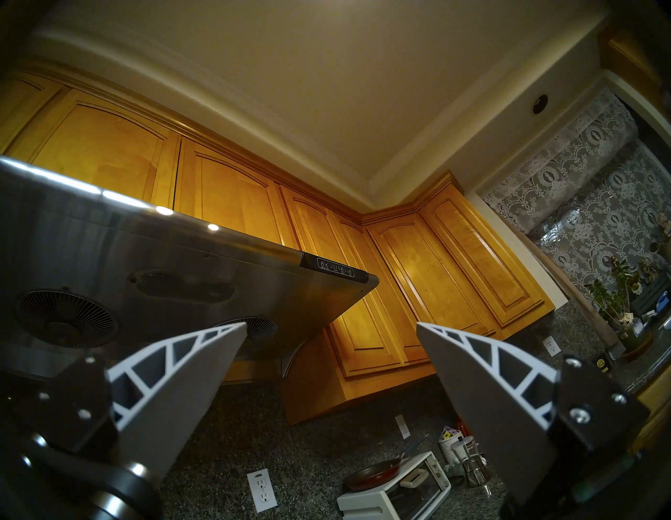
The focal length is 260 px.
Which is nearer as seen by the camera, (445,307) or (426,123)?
(445,307)

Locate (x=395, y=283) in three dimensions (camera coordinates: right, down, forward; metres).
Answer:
(0.373, 0.146, 1.466)

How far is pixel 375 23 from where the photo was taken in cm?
100.3

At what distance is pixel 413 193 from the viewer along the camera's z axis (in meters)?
1.739

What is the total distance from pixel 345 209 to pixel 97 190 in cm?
136.6

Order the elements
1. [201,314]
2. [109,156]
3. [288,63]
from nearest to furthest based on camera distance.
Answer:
[201,314], [109,156], [288,63]

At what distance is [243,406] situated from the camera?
0.745m

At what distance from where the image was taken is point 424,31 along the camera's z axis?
1.089 meters

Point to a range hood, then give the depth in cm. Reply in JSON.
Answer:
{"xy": [145, 272], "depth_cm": 37.1}

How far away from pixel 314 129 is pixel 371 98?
35.3 cm

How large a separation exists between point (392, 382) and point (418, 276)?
2.516 ft

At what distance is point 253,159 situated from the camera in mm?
1115

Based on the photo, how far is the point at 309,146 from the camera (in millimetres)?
1397

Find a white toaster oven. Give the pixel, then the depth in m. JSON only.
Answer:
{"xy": [396, 487], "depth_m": 0.667}

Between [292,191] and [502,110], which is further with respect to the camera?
[502,110]

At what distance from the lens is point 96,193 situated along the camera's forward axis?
0.873 feet

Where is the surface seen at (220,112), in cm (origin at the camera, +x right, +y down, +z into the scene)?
(-45.3, -59.5, 96.9)

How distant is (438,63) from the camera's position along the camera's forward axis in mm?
1253

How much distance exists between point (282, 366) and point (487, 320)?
112.9 cm
